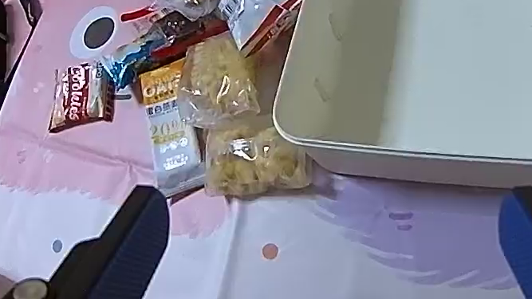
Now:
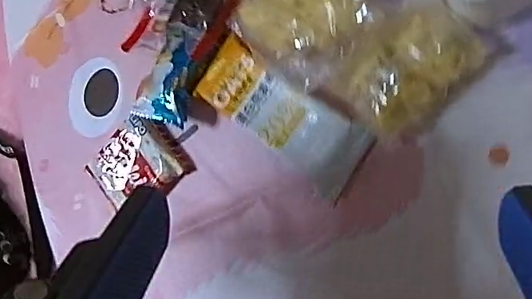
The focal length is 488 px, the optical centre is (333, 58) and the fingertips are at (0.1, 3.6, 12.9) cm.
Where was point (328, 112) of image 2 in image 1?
[193, 145]
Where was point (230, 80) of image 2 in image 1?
[161, 84]
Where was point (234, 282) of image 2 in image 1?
[82, 201]
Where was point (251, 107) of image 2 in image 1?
[160, 109]
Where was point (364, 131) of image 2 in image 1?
[204, 172]
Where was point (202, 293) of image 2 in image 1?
[61, 194]
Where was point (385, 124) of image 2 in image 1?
[217, 177]
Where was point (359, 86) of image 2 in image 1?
[216, 143]
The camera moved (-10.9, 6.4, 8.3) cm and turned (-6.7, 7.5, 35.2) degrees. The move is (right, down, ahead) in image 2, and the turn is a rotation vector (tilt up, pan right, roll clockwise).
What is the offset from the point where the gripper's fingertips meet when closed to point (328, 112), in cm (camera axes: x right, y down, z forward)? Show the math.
Match in image 1: (193, 145)
Lens distortion: small
Corrected for the turn = (193, 145) rotated by (6.7, -7.5, -35.2) degrees = (190, 177)
Parallax in x = 190 - 328 = -138 px
Pixels from centre = 190 - 333 = -143 px
Depth = (focal length * move right - pixels from centre * move ahead) / parallax = (488 * (-10.9) - (-143) * 8.3) / (-138) = (-5319.2 - (-1186.9)) / (-138) = -4132.3 / (-138) = 29.9 cm
Right of the camera = (x - centre x) * depth / focal length = (328 - 333) * 29.9 / 488 = -0.3 cm
Down from the camera = (y - centre y) * depth / focal length = (112 - 58) * 29.9 / 488 = 3.3 cm
From the fingertips = (right, down, depth) - fingertips = (-0.3, 3.3, 29.9) - (0.1, 3.6, 12.9) = (-0.4, -0.3, 17.0) cm
Between the fingers? no
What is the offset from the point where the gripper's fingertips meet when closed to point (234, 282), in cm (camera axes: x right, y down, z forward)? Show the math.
Match in image 1: (82, 201)
Lens distortion: too large to triangulate
Estimated depth: about 30.6 cm
Right of the camera: about -6.8 cm
Down from the camera: about 15.4 cm
From the fingertips = (right, down, depth) - fingertips = (-6.8, 15.4, 30.6) - (0.1, 3.6, 12.9) = (-6.9, 11.8, 17.7) cm
Between the fingers? no
